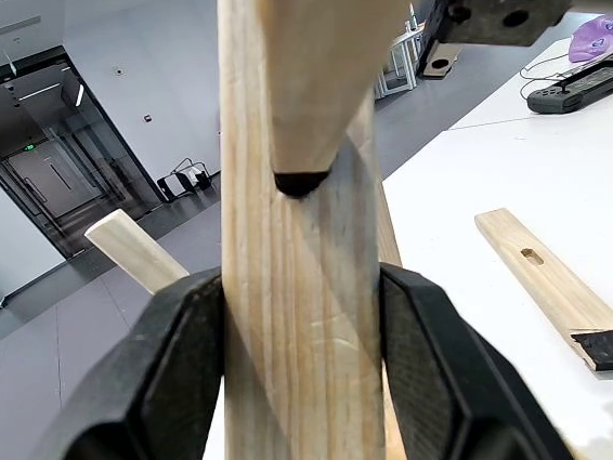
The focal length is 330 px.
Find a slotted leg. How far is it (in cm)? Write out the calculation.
Pixel: (549, 279)
Edge pixels: (541, 310), (579, 278)
Apparent size = sqrt((579 - 541)^2 + (310 - 278)^2) = 50 px
Actual size ≈ 4.7 cm
Depth = focal length * actual size / apparent size = 330 * 4.7 / 50 = 31.0 cm
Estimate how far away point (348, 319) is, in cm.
8.2
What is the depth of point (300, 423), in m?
0.08
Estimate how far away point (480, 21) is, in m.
0.12
